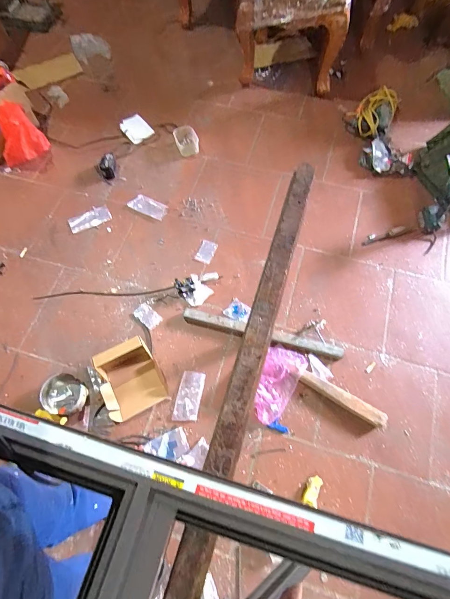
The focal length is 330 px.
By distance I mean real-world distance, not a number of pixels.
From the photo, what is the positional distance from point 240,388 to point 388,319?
3.748 feet

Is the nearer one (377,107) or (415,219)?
(415,219)

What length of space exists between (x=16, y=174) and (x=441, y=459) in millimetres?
2192

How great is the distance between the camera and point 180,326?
1350 mm

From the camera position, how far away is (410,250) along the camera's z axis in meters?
1.499

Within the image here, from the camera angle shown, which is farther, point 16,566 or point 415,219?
point 415,219

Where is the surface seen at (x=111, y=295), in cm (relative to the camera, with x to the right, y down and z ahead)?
(-48.3, -1.6, 139.9)

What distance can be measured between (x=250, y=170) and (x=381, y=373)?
1.162 m

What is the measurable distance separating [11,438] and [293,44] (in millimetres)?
2627

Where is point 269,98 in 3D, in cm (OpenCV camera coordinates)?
(26.2, -119.2, 198.3)

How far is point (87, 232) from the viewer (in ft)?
5.037

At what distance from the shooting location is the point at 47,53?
1.991 meters

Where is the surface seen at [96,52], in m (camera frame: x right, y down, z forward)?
(-0.783, -1.505, 2.043)

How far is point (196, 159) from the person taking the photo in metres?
1.745

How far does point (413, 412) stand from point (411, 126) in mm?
1519

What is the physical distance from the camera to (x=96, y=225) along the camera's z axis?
1.549 metres

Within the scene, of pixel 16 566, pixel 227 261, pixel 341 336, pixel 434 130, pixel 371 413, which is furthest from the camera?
pixel 434 130

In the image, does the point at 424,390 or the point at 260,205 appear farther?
the point at 260,205

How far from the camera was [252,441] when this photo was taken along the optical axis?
3.826 ft

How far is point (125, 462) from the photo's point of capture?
34.0 centimetres

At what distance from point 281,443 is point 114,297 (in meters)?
0.879

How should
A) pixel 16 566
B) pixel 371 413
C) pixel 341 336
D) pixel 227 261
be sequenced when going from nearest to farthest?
pixel 16 566 < pixel 371 413 < pixel 341 336 < pixel 227 261

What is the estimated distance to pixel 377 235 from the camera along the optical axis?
5.022 ft
